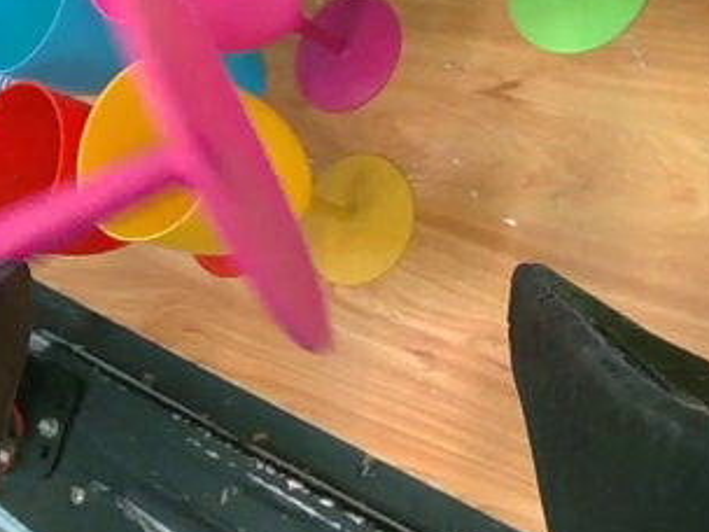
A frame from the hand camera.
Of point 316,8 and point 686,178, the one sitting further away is point 316,8.
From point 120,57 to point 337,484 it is 25.6 cm.
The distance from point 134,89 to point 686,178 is 25.3 cm.
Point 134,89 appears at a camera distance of 39.6 cm.
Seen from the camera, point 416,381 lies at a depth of 48.0 cm.
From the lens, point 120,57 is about 46.5 cm away.
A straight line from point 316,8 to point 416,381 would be 23.7 cm long.
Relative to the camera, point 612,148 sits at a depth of 43.9 cm.
